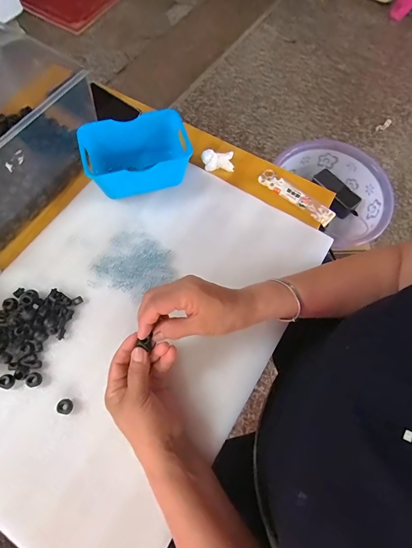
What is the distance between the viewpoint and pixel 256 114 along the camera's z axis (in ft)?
4.03

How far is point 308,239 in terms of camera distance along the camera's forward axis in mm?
478

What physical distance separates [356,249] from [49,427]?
0.74m

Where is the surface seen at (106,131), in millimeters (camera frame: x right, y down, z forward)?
(-147, -212, 464)

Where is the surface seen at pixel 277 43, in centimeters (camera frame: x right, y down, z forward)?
(30.1, -97.4, 132.1)

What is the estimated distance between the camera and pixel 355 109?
124.2cm

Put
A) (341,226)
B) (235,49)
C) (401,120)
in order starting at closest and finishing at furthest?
(341,226) → (401,120) → (235,49)

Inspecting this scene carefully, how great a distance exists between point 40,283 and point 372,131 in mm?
1309

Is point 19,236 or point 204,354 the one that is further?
point 19,236

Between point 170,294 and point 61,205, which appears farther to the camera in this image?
point 61,205

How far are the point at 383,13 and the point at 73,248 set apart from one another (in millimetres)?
1808

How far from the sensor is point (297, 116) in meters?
1.22

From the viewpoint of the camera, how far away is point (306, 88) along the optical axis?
49.97 inches

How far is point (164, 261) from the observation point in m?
0.45

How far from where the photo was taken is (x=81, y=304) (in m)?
0.43

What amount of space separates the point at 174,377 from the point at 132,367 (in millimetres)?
61

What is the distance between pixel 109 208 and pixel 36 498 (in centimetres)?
37.0

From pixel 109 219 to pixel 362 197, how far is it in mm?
673

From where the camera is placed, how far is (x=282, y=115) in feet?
4.01

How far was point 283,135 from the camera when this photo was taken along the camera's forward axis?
120.3 cm

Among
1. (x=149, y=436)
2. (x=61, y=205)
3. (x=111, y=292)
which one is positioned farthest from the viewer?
(x=61, y=205)

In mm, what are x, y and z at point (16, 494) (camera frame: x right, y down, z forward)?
(-201, 236, 333)

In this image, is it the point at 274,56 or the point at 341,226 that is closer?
the point at 341,226
